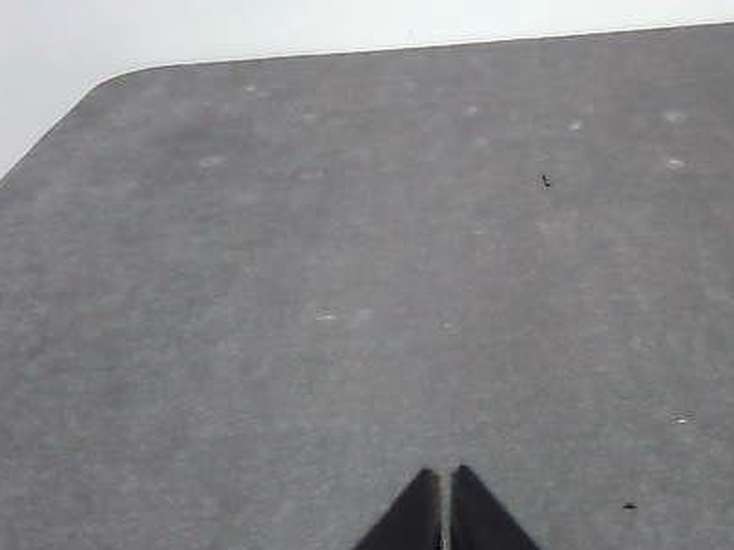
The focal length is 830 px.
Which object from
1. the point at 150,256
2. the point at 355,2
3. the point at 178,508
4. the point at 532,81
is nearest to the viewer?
the point at 178,508

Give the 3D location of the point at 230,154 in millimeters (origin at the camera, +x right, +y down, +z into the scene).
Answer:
(-89, -79, 559)

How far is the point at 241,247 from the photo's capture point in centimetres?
44.7

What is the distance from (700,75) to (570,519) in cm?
43.2

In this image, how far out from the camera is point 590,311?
14.13 inches

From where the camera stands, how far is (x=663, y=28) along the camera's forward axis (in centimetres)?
68.5

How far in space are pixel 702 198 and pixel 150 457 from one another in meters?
0.30

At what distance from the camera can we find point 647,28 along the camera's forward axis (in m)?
0.69

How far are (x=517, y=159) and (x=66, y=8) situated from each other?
412 millimetres

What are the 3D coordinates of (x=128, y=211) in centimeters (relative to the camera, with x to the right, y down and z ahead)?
(-13.8, -3.7, 50.1)

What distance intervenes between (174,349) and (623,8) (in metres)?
0.49

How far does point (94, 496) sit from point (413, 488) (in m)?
0.22

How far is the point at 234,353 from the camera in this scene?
0.37 metres

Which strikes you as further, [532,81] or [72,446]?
[532,81]

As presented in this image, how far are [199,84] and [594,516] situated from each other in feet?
1.74

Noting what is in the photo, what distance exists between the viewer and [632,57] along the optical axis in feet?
2.08

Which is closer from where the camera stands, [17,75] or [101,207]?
[101,207]

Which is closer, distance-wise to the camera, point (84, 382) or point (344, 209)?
point (84, 382)

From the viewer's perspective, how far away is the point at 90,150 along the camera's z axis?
1.943 ft

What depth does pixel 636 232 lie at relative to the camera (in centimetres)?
41.1

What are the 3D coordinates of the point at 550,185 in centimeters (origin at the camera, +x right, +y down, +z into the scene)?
(10.4, -5.1, 46.6)

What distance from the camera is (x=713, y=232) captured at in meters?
0.40

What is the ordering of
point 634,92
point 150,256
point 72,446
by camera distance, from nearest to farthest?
point 72,446 < point 150,256 < point 634,92
